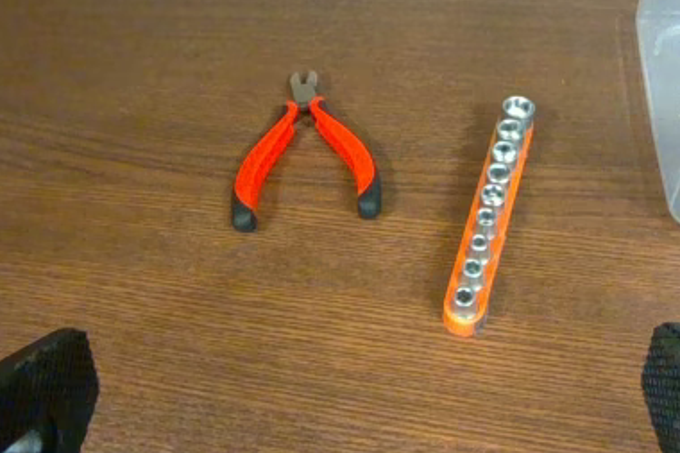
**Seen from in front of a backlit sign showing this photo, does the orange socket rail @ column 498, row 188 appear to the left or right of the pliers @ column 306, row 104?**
right

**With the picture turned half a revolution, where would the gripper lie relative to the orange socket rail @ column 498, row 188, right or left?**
right

